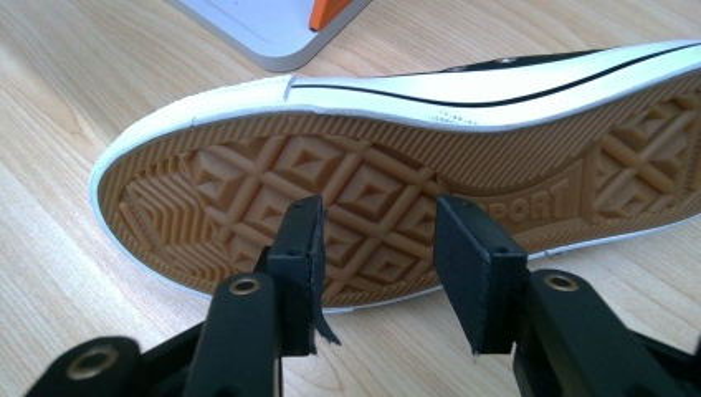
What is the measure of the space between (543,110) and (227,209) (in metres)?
0.109

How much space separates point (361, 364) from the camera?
155mm

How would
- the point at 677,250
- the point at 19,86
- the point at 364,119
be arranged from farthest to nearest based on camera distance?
1. the point at 19,86
2. the point at 677,250
3. the point at 364,119

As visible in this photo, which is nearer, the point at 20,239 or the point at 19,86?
the point at 20,239

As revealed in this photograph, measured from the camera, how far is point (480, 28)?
0.213 metres

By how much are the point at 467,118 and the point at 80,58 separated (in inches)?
9.22

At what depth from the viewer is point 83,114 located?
0.667 feet

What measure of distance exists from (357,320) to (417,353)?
29mm

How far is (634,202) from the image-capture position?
0.134 m

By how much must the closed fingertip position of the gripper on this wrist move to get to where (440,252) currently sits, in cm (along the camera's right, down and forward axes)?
(1.5, 0.8, -1.6)

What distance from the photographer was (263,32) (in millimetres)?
204

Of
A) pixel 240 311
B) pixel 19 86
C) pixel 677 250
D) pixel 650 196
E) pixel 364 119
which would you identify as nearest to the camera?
pixel 240 311

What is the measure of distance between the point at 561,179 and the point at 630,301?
8.0 centimetres

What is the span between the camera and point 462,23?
21.5 centimetres

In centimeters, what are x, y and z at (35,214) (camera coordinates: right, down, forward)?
(-16.2, 0.8, 18.4)

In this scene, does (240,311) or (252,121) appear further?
(252,121)

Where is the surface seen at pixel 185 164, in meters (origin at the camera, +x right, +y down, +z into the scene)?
(-0.053, -0.011, 0.116)

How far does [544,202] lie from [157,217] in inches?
5.51

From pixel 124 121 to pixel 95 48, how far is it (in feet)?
0.197

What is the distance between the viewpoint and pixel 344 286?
0.141 meters

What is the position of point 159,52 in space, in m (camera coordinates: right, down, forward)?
(-0.115, -0.089, 0.216)

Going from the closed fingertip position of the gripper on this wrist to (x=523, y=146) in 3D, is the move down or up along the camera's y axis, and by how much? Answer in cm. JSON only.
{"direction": "up", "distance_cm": 2.3}

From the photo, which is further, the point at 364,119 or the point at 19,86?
the point at 19,86

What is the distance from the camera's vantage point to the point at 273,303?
6.5cm

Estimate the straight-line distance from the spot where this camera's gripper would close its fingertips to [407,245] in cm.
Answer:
2.5

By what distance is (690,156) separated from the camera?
127 mm

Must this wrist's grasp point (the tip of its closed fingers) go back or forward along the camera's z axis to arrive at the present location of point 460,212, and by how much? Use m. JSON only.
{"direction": "back", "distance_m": 0.024}
